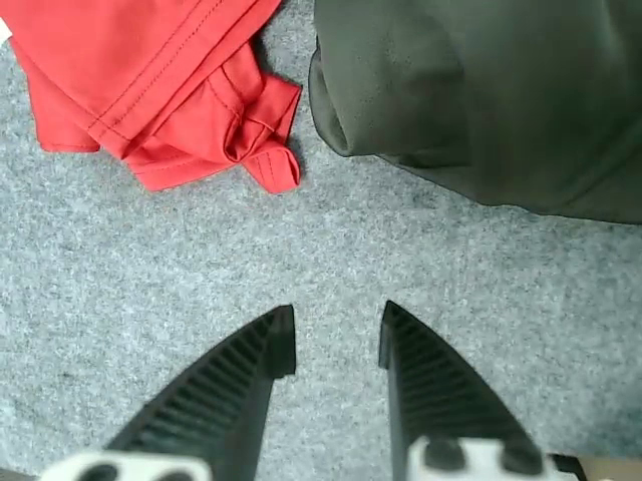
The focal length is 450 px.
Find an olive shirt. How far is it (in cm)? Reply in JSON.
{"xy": [482, 90], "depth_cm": 15.3}
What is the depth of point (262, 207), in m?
0.235
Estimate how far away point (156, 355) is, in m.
0.265
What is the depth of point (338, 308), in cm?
23.6
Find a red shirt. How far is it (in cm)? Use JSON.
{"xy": [162, 81], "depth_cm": 20.7}
